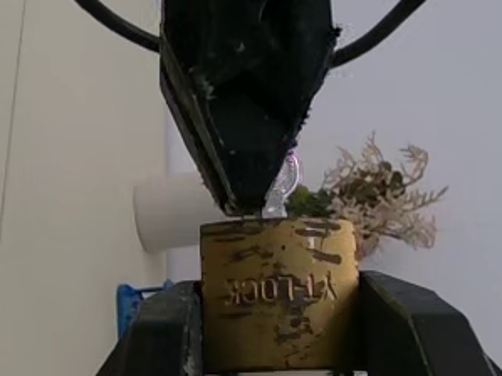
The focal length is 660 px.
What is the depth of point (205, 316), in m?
0.099
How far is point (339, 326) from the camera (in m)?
0.097
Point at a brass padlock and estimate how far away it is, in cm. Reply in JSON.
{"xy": [279, 294], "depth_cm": 9.7}
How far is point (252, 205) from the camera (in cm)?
11.0
